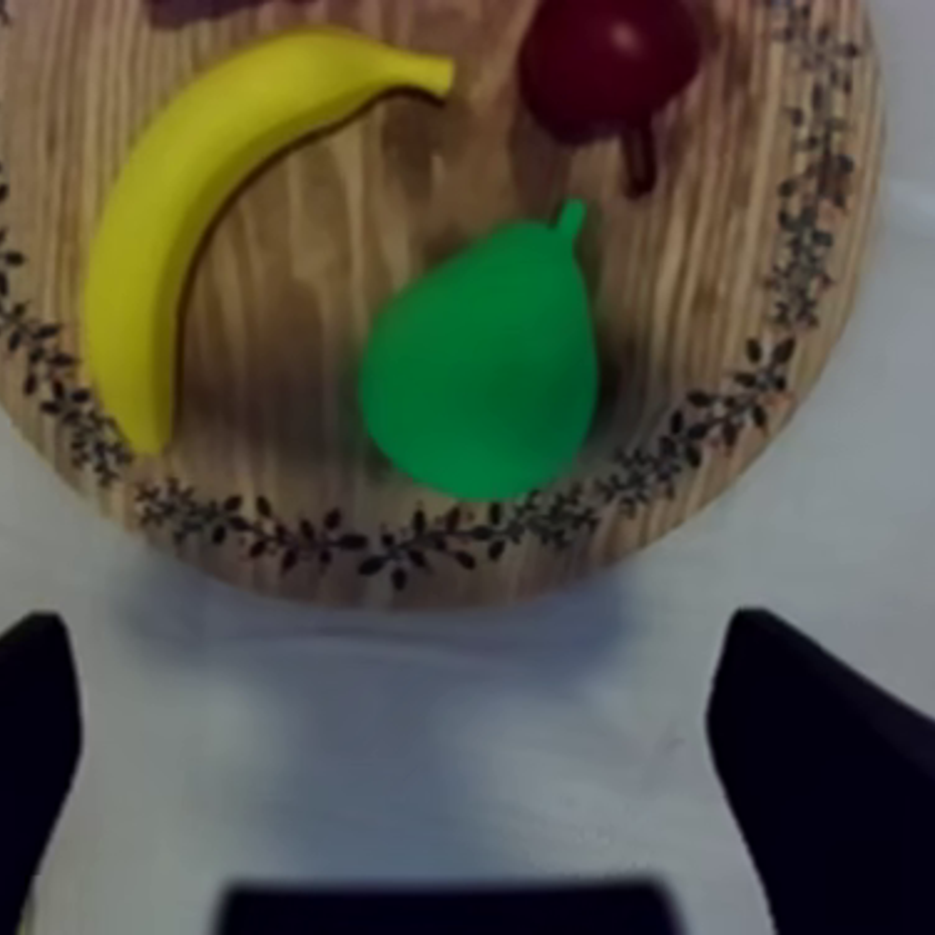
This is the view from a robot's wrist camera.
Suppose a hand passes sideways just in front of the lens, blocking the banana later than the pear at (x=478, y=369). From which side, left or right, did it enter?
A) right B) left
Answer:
A
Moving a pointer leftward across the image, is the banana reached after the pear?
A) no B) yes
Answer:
B
